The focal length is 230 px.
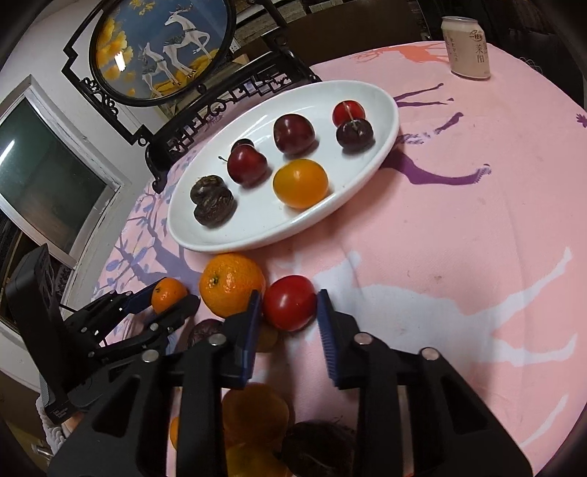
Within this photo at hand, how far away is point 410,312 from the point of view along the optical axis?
0.10 m

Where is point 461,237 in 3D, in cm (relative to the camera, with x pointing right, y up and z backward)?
(9.9, 0.1, -10.4)

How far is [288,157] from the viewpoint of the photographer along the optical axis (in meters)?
0.22

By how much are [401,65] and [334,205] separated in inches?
13.07

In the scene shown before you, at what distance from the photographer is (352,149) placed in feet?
0.56

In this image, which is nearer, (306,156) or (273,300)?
(273,300)

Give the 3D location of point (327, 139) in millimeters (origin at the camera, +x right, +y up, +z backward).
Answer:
(36, 99, -205)

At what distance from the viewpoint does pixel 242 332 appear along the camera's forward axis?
88 millimetres

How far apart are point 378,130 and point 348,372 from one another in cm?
18.1

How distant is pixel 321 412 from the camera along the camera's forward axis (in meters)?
0.09

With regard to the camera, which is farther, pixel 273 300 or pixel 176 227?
pixel 176 227

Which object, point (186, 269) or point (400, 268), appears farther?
point (186, 269)

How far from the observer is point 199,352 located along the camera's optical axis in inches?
2.77

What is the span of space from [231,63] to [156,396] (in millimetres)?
1279

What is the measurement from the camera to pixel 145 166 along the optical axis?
1.12 metres

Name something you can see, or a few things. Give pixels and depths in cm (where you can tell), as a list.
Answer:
- plate (256, 242): 13.1 cm
- can (468, 47)
- framed deer screen (161, 47)
- small orange (168, 294): 16.7 cm
- large orange (231, 284): 12.9 cm
- red tomato (289, 310): 11.3 cm

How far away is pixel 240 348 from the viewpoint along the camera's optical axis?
0.08 m

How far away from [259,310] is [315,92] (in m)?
0.27
